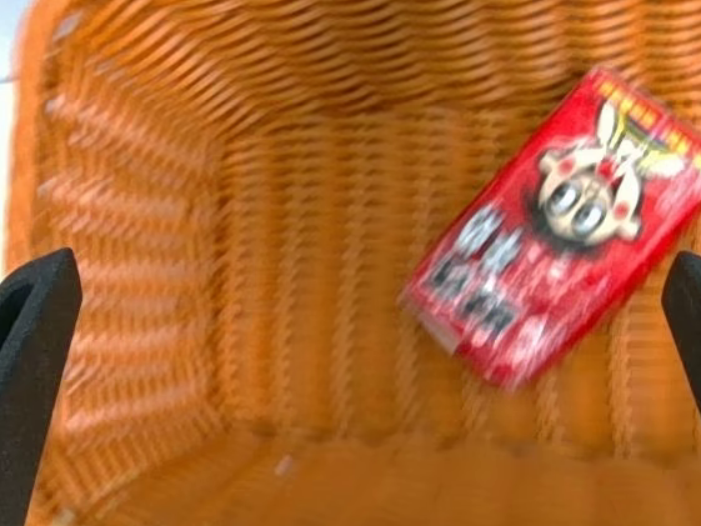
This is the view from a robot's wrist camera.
Find the red drink carton and give the pixel. (566, 225)
The spot at (3, 23) — depth? Roughly is fine. Write numbers in words. Thirty-two centimetres.
